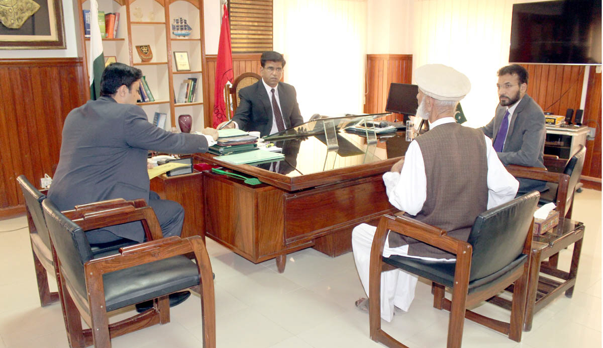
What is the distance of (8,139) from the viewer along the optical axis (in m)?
3.85

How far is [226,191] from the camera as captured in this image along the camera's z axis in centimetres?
273

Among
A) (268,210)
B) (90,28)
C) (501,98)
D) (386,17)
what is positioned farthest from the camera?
(386,17)

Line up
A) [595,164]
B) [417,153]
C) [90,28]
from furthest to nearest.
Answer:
[595,164] > [90,28] > [417,153]

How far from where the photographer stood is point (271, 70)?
369 centimetres

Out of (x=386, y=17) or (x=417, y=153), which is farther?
(x=386, y=17)

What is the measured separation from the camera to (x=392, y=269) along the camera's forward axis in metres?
2.14

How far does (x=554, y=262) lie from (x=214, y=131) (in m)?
2.16

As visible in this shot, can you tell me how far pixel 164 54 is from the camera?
463cm

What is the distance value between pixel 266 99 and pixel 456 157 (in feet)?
6.99

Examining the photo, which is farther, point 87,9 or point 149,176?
point 87,9

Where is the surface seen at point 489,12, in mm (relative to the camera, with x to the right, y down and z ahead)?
(2051, -1760, 5211)

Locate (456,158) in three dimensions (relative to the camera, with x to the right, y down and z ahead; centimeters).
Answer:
(62, -6, 192)

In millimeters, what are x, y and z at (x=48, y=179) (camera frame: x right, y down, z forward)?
(-2137, 45, 4027)

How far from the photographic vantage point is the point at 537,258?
7.24ft

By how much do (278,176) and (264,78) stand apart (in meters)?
1.68

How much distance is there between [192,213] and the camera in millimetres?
2902

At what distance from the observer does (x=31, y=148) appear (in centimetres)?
399

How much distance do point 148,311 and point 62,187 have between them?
2.39 feet

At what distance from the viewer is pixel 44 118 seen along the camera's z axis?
4020 mm

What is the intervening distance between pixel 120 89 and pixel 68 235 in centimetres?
86

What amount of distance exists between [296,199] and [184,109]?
2.68m
